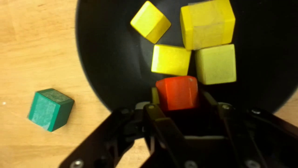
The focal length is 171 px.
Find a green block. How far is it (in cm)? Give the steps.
Pixel: (49, 109)
Endpoints: (43, 128), (57, 90)
Span in the image = √((57 - 43)² + (128 - 90)²) = 40 px
Real span ≈ 4.9 cm
Depth = focal length · real span / span in the image = 171 · 4.9 / 40 = 20.9 cm
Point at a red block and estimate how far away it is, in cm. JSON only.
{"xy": [179, 92], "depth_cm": 14.9}
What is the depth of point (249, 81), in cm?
15.1
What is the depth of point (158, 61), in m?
0.176
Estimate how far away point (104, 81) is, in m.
0.155
